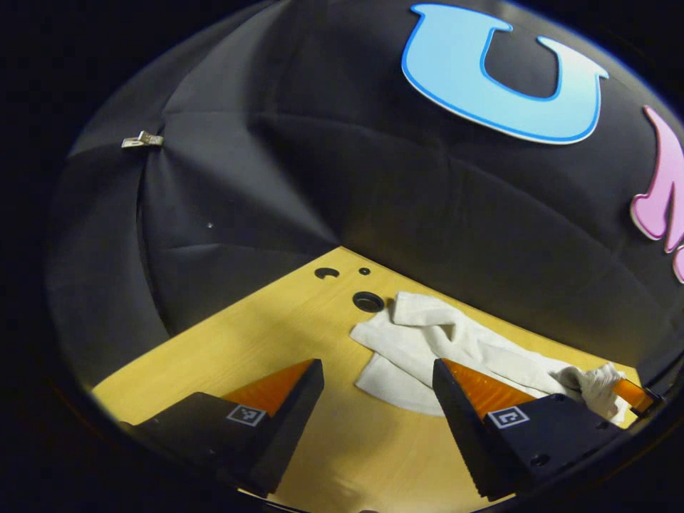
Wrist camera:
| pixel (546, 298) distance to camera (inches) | 10.9 |
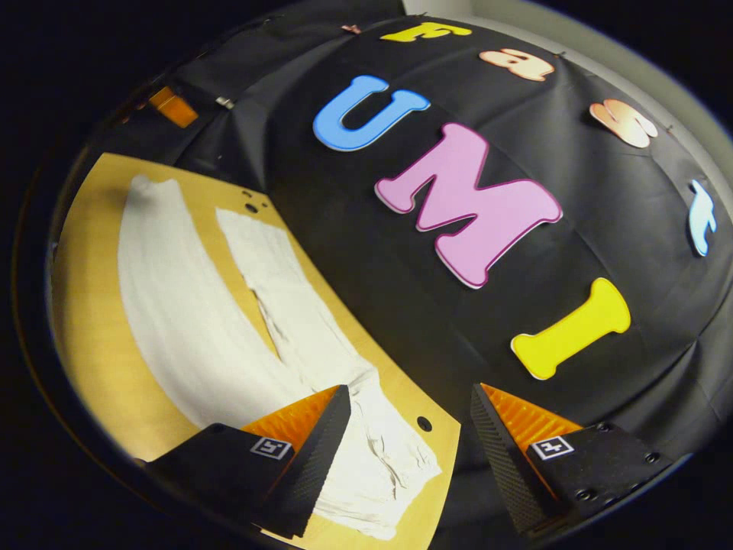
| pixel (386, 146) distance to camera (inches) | 21.9 |
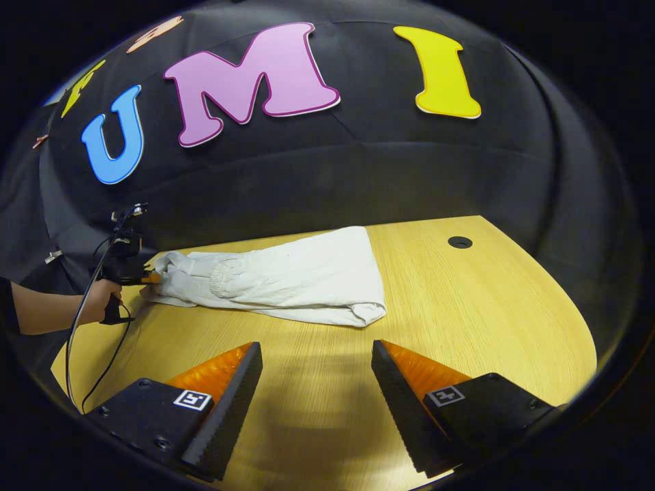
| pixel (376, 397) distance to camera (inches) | 6.4 |
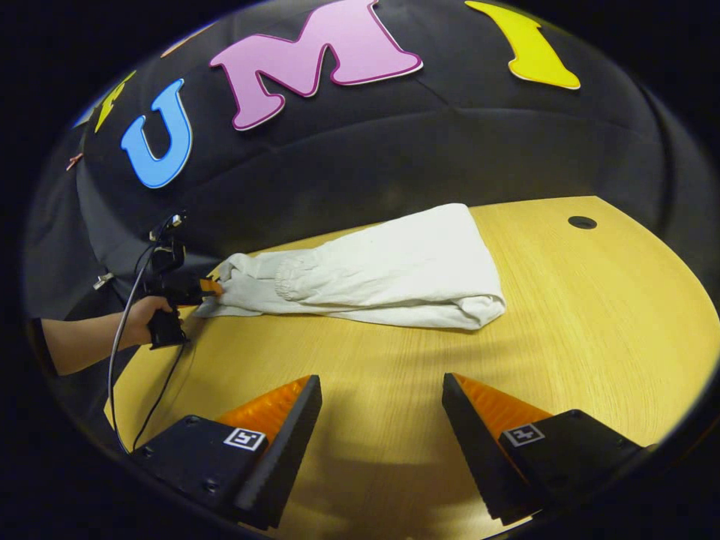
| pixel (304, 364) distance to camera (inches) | 9.2 |
